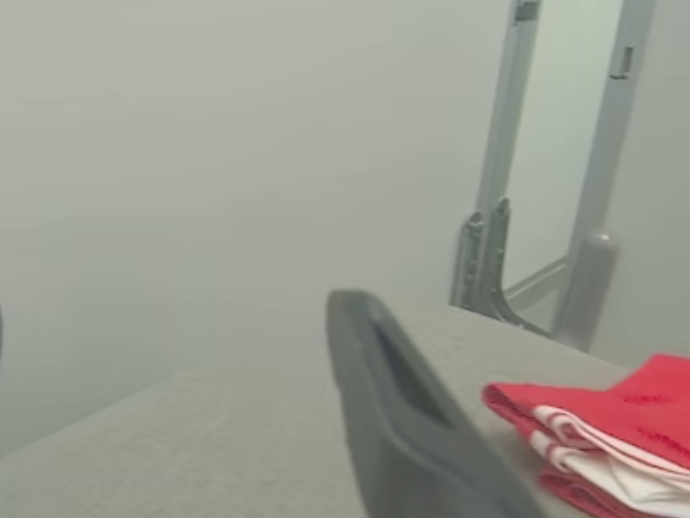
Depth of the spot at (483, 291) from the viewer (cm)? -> ~114.8 cm
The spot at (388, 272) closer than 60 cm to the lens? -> nope
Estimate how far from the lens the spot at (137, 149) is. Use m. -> ~0.673 m
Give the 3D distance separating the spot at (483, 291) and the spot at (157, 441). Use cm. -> ~77.8 cm
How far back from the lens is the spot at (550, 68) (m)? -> ~1.007 m
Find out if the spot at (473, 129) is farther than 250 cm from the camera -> nope
